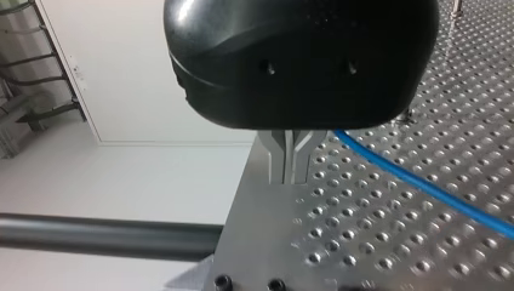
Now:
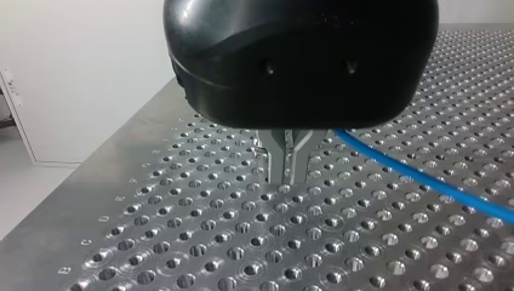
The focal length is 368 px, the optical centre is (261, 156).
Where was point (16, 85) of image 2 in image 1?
[80, 71]
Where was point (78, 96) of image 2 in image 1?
[139, 78]
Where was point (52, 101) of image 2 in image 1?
[115, 84]
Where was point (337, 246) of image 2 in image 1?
[503, 198]
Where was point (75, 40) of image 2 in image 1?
[136, 24]
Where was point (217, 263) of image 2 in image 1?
[411, 213]
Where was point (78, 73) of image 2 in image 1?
[138, 56]
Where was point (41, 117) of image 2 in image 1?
[105, 99]
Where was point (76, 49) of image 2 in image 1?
[137, 33]
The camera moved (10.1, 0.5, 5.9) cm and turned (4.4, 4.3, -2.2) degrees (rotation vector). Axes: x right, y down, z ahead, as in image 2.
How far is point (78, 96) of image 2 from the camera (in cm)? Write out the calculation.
In image 1: (139, 78)
Lens distortion: small
Corrected for the turn = (139, 78) rotated by (-4.4, -4.3, 2.2) degrees = (112, 100)
Parallax in x = 112 - 78 = 34 px
Pixels from centre = 112 - 261 = -149 px
Depth = (focal length * move right - pixels from centre * move ahead) / parallax = (368 * 10.1 - (-149) * 5.9) / 34 = (3716.8 - (-879.1)) / 34 = 4595.9 / 34 = 135.2 cm
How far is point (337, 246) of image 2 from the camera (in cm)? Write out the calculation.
In image 1: (503, 198)
Lens distortion: small
Corrected for the turn = (503, 198) rotated by (-4.4, -4.3, 2.2) degrees = (466, 233)
Parallax in x = 466 - 337 = 129 px
Pixels from centre = 466 - 261 = 205 px
Depth = (focal length * move right - pixels from centre * move ahead) / parallax = (368 * 10.1 - 205 * 5.9) / 129 = (3716.8 - 1209.5) / 129 = 2507.3 / 129 = 19.4 cm
